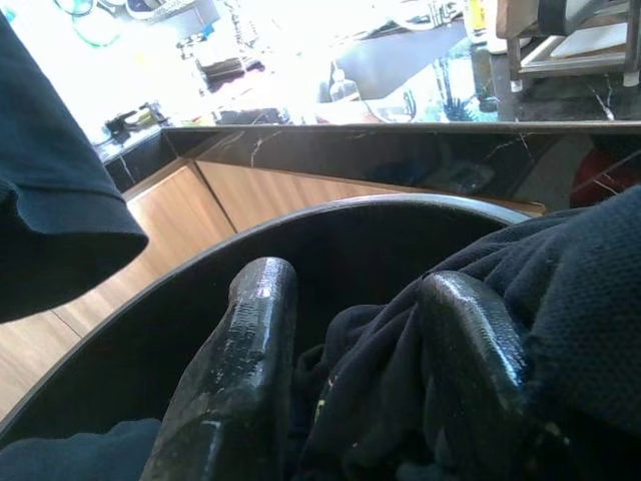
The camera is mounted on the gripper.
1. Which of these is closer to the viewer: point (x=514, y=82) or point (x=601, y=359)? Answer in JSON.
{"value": "point (x=601, y=359)"}
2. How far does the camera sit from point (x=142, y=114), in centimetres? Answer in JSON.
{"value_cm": 131.4}
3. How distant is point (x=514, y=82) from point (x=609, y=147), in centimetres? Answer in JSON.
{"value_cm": 15.1}
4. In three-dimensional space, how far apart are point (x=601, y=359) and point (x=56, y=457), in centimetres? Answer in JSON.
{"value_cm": 21.0}
